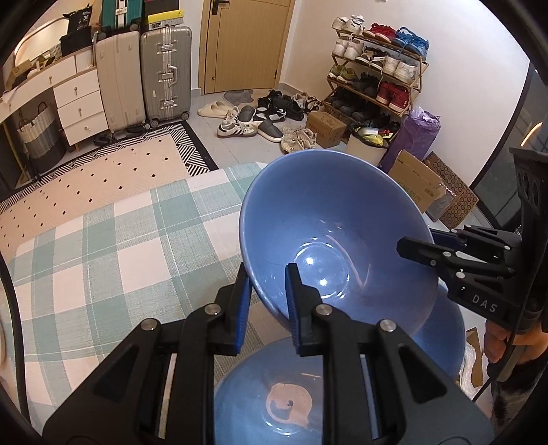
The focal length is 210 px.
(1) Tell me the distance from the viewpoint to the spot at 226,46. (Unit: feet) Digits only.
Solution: 6.2
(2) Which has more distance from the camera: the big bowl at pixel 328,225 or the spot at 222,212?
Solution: spot at 222,212
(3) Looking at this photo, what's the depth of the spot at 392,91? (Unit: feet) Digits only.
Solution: 4.0
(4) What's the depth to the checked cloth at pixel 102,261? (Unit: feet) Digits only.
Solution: 1.0
